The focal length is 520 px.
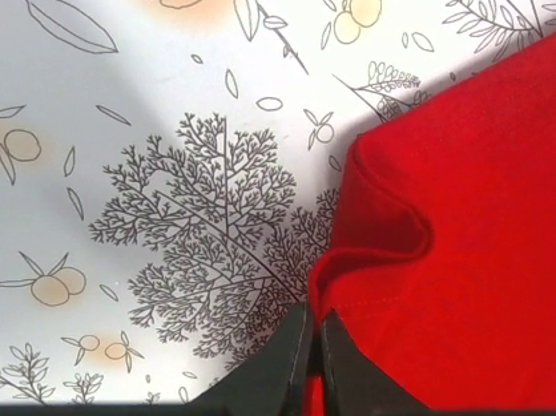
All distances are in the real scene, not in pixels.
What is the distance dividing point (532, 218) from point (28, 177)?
0.176 m

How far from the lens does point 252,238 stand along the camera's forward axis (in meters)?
0.168

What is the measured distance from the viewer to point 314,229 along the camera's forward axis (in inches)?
6.82

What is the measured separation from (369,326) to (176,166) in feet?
0.313

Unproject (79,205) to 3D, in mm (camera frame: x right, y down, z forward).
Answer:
(-54, 0, 147)

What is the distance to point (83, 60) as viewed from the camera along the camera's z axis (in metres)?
0.132

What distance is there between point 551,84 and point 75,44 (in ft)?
0.478

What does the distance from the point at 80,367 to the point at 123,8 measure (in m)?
0.109

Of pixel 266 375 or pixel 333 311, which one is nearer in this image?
pixel 266 375

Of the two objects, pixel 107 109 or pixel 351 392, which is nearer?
pixel 351 392

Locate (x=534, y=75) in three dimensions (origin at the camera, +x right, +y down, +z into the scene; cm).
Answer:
(8.4, -4.3, 16.8)

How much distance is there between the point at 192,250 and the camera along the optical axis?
6.43 inches

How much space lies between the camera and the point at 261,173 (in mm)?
159

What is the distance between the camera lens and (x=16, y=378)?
16.4cm

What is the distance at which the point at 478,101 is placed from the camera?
0.165 meters

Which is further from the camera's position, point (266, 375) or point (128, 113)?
point (128, 113)

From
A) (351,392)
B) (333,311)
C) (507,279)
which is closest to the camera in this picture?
(351,392)

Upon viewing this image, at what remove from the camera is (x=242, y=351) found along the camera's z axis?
0.187m

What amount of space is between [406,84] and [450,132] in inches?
0.88

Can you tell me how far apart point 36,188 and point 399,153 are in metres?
0.105

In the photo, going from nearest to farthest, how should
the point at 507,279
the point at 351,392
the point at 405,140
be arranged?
the point at 351,392 → the point at 405,140 → the point at 507,279

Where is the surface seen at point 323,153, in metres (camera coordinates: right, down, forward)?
(0.014, -0.017, 0.162)

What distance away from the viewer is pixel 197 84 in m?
0.143
